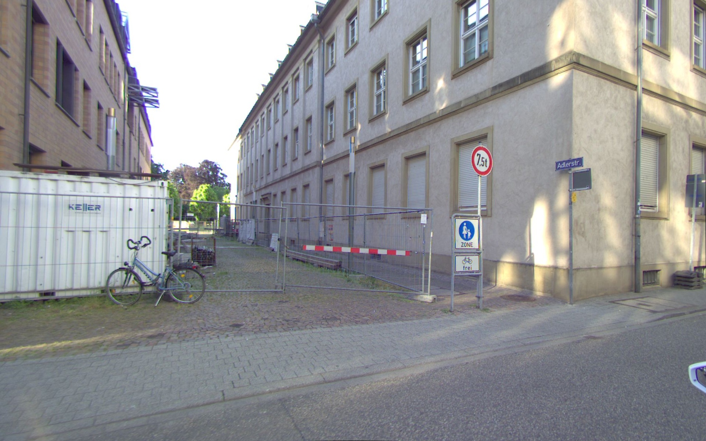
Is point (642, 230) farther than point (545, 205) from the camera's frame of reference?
Yes

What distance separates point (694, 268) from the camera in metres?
9.91

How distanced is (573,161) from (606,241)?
2.47 m

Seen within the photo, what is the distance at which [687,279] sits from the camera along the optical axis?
9.75m

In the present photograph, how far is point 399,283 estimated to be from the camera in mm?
9362

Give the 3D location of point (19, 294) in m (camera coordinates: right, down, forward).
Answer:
(-6.12, 1.25, 6.59)

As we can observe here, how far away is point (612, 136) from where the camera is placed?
8.79 metres

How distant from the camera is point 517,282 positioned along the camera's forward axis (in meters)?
9.01

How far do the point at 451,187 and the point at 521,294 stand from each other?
4220mm

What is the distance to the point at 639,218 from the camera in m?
9.41

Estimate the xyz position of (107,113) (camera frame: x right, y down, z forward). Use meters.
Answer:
(-6.60, -2.81, 9.64)

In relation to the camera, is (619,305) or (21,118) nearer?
(619,305)

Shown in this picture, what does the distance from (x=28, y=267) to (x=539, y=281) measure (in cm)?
1054

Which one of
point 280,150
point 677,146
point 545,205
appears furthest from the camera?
point 280,150

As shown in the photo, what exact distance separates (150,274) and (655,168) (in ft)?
41.8

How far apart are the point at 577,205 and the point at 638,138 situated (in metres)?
3.59

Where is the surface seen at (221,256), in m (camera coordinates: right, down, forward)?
(-5.34, 1.28, 14.41)

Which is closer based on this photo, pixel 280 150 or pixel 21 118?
pixel 21 118

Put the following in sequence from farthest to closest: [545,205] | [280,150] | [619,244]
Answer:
[280,150]
[619,244]
[545,205]

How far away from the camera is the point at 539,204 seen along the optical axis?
852 cm

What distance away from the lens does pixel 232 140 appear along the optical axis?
54490mm

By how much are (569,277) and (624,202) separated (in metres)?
2.78

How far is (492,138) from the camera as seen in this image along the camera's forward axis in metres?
9.82
